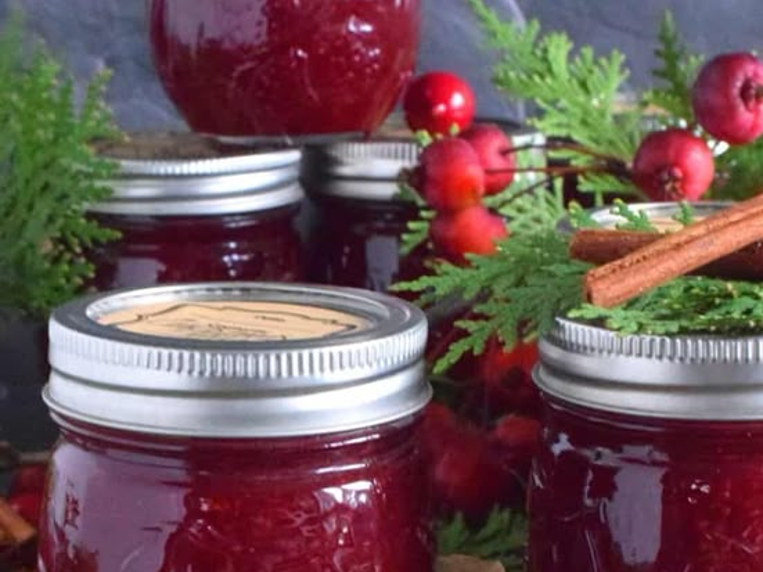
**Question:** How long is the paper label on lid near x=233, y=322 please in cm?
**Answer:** 5.5 cm

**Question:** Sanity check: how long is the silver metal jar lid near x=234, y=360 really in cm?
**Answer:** 7.1 cm

